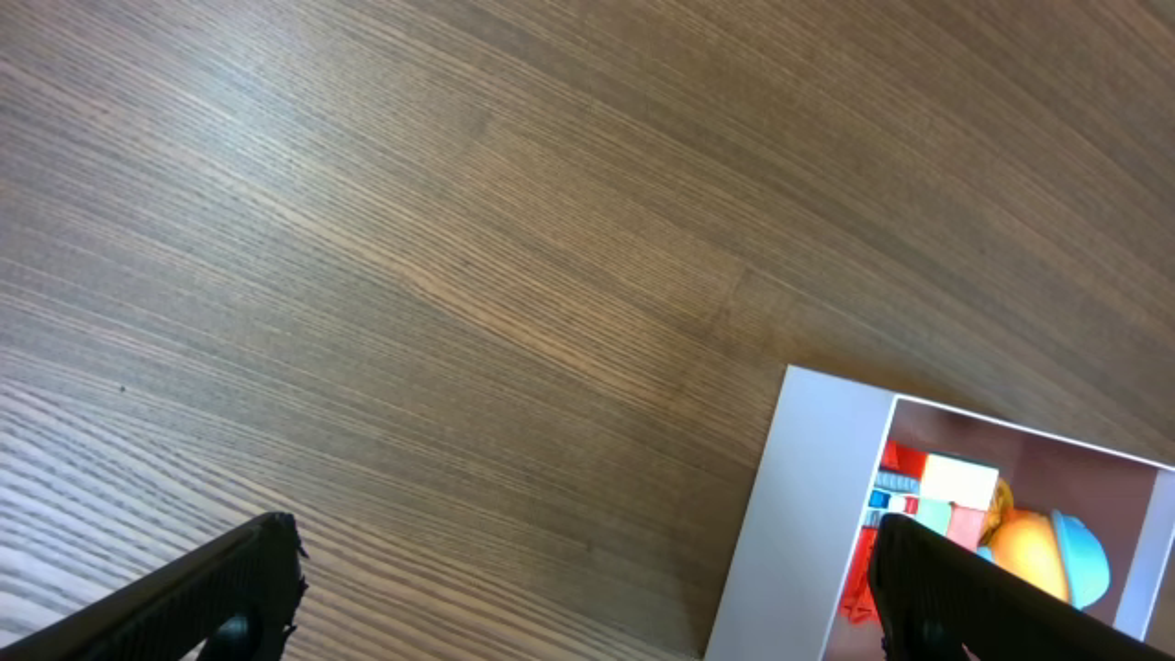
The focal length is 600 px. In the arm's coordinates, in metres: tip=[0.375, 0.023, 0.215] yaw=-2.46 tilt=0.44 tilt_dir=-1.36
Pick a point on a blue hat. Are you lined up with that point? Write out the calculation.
Blue hat: pixel (1084, 553)
Spot straight below the gripper: (496, 367)
Gap right in the image ≈ 0.326 m
Gap up in the image ≈ -0.106 m
Image right, in the arm's axes = (cos(yaw), sin(yaw)) = (cos(-2.46), sin(-2.46)) = (-0.777, -0.630)
Image up, in the arm's axes = (-sin(yaw), cos(yaw)) = (0.630, -0.777)
Move = gap right × image right + gap up × image up = 0.326 × (-0.777, -0.630) + (-0.106) × (0.630, -0.777) = (-0.320, -0.123) m
New position = tip + move = (0.375, 0.023) + (-0.320, -0.123) = (0.055, -0.100) m
Distance to move = √((-0.320)² + (-0.123)²) = 0.343 m
Lined up (within 0.02 m)? 0.343 ≥ 0.02, so no
